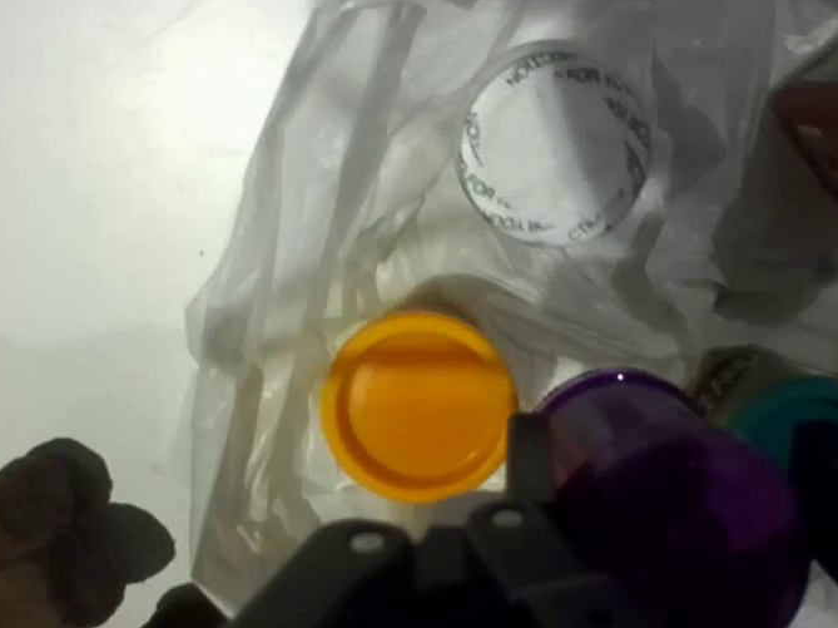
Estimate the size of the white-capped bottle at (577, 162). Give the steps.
True size ≈ 4.0 cm
Edges: (469, 106), (639, 195)
Size in the image = √((639 − 469)² + (195 − 106)²) = 192 px
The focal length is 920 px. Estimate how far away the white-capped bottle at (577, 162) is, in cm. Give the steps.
Depth = focal length × true size / size in the image = 920 × 4.0 / 192 = 19.2 cm
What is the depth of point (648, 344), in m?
0.276
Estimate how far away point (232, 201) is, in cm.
27.4
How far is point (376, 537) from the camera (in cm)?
11.7
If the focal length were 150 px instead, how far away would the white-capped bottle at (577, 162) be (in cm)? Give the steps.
Depth = focal length × true size / size in the image = 150 × 4.0 / 192 = 3.1 cm
